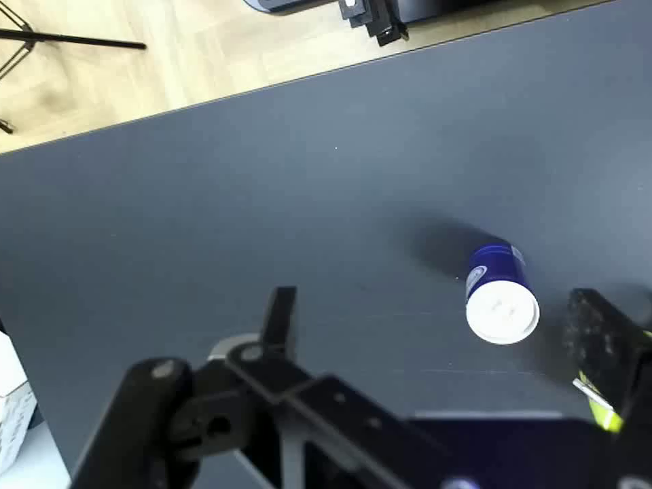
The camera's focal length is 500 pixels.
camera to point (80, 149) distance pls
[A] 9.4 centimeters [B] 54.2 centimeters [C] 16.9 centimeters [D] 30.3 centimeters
B
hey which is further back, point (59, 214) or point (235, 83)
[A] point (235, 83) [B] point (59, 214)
A
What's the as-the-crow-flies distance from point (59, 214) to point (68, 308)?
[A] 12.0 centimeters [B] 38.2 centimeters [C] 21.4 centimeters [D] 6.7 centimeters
A
